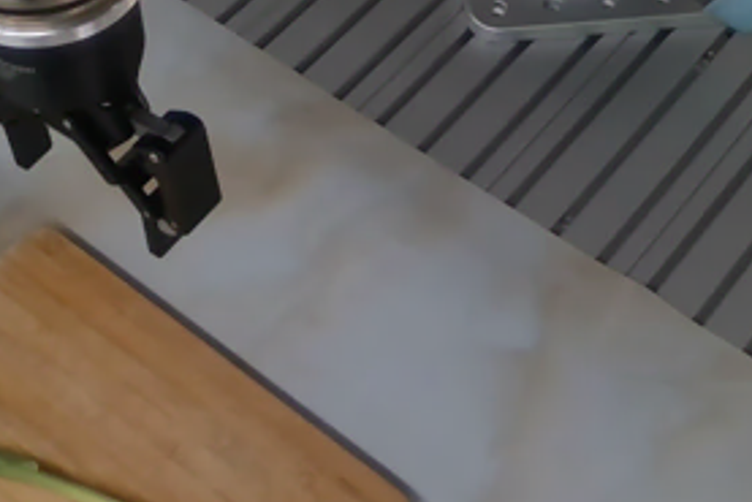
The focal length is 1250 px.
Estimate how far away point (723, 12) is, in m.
0.899
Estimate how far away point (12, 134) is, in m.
0.632
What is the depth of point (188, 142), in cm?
54.9
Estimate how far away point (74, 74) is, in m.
0.516
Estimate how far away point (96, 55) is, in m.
0.514
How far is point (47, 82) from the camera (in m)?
0.517
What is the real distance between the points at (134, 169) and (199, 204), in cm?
3.4
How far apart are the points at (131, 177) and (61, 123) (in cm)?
4.0
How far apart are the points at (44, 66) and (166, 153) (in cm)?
6.3
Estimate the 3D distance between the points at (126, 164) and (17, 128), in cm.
8.9
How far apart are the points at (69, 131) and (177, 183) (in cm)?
5.5
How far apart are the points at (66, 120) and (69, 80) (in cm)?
4.1
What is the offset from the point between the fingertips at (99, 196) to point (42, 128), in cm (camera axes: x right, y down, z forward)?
-3.0, -3.5, 0.2
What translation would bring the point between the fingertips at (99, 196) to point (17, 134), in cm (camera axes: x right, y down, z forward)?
-3.9, -3.0, -1.3
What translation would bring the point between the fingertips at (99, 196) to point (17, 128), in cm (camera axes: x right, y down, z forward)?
-3.8, -3.3, -1.5
